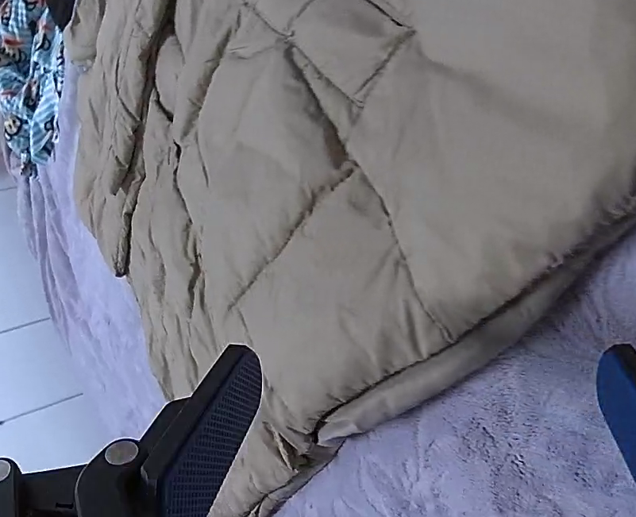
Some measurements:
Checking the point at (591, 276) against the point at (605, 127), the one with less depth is the point at (605, 127).
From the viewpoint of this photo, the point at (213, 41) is 26.5 cm away.
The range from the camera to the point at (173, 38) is 33.5 cm.
